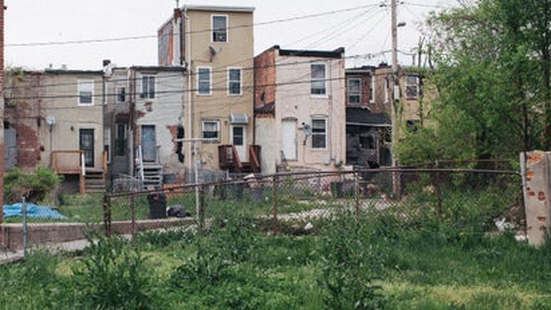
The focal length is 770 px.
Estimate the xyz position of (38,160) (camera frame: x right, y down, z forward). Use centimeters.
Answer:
(-1370, 33, 4344)

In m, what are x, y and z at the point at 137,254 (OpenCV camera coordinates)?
(-1.62, 1.17, 8.97)

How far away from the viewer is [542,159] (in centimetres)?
1330

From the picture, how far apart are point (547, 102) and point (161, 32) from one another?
38.5m

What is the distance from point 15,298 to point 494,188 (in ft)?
35.8

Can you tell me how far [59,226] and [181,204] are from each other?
4.39 metres

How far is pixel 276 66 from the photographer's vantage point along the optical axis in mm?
44389

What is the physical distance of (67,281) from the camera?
1009 centimetres

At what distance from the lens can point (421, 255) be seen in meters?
12.8

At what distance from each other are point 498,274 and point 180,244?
7305 millimetres

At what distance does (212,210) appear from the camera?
60.9 feet

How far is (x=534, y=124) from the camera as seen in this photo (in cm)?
1958

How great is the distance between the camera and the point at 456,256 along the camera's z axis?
12683 millimetres

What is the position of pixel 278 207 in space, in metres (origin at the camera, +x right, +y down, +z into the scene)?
(0.05, 1.19, 17.71)

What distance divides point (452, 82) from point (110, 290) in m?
12.8

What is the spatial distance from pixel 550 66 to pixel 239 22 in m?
29.4

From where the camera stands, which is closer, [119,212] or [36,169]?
[119,212]

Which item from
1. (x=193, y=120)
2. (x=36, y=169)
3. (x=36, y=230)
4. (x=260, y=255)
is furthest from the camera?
(x=193, y=120)

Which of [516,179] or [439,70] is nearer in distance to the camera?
[516,179]

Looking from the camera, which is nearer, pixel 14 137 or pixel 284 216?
pixel 284 216

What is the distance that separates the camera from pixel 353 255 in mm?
9140

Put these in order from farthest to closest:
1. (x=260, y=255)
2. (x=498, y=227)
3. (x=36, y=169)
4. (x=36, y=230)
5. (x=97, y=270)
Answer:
(x=36, y=169), (x=36, y=230), (x=498, y=227), (x=260, y=255), (x=97, y=270)

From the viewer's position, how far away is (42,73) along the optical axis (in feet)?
144
